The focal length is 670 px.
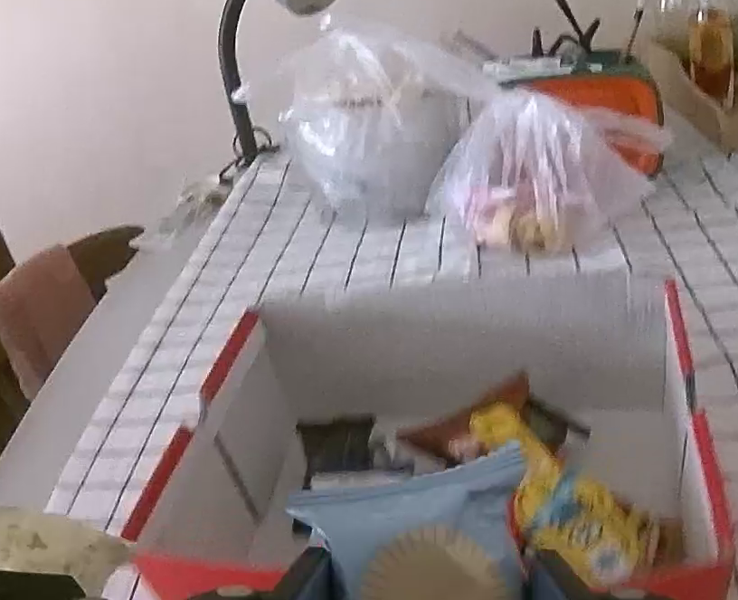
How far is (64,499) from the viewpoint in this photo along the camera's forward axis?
489 millimetres

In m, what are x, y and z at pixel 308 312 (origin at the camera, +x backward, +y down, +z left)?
(-0.449, 0.008, 0.040)

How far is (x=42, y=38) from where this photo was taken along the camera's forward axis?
104.2 cm

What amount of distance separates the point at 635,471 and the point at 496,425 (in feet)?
0.334

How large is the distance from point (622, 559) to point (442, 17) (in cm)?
91.3

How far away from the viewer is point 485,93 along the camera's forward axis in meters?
0.603

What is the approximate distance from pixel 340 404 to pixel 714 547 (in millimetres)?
302

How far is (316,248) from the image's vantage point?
0.757 metres

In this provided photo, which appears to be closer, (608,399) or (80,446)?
(608,399)

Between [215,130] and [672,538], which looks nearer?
[672,538]

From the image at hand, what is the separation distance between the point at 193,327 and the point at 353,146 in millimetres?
256

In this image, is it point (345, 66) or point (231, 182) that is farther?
point (231, 182)

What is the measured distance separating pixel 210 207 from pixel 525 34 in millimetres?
550

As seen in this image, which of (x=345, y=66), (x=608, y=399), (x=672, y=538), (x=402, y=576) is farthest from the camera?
(x=345, y=66)

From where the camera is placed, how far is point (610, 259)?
0.601m

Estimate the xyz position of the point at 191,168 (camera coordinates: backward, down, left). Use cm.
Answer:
(-115.6, -23.8, 31.5)

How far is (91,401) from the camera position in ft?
1.992

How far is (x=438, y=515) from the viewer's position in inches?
5.07

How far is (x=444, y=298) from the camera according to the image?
1.382 feet

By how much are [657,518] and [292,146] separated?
1.912 feet

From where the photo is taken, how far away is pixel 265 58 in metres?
1.054

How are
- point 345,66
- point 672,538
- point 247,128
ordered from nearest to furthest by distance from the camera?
point 672,538
point 345,66
point 247,128

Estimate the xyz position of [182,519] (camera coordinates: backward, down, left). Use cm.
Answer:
(-33.9, 11.4, 10.2)
